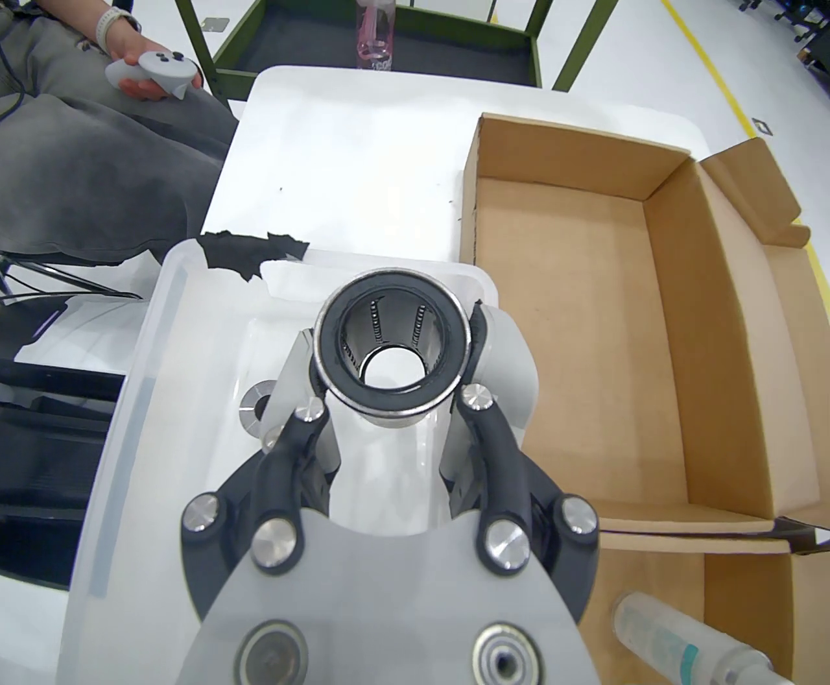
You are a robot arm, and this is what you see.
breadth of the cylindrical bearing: 5.3 cm
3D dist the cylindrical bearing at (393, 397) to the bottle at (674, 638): 23.7 cm
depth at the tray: 15.5 cm
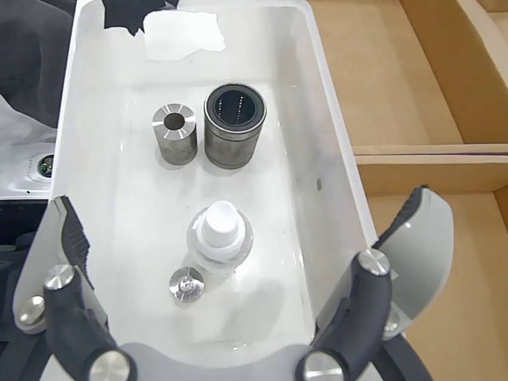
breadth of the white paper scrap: 4.4 cm
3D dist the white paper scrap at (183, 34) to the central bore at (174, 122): 8.6 cm
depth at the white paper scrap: 26.4 cm
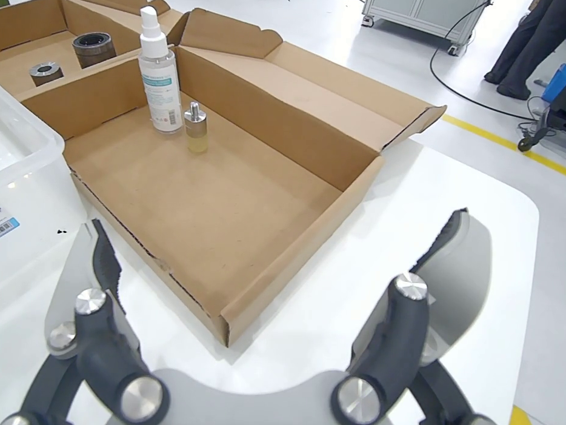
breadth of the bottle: 3.9 cm
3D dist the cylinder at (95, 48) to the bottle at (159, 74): 13.6 cm
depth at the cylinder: 37.5 cm
